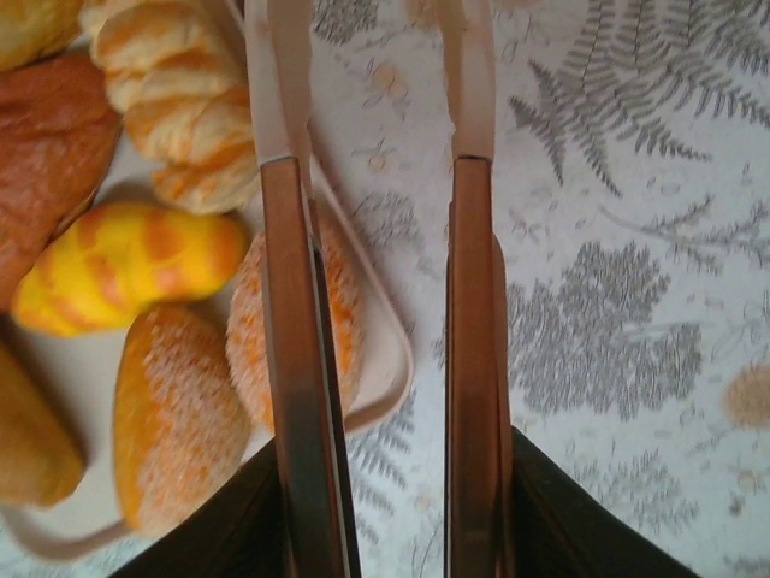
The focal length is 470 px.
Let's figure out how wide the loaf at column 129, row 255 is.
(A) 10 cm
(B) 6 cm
(B) 6 cm
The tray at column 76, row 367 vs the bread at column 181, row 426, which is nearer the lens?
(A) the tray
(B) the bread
(B) the bread
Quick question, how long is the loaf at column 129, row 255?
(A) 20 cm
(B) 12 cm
(B) 12 cm
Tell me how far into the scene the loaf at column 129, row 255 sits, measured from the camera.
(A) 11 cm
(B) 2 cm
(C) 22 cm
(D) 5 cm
(C) 22 cm
